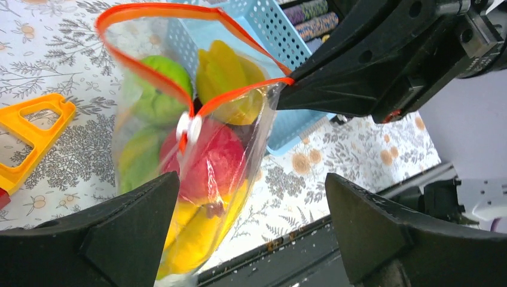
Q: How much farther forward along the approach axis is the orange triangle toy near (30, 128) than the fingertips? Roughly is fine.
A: 13 cm or so.
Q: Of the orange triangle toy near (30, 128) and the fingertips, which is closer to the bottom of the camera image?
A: The fingertips are closer to the bottom edge than the orange triangle toy near (30, 128).
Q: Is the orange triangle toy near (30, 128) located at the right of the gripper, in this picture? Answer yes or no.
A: no
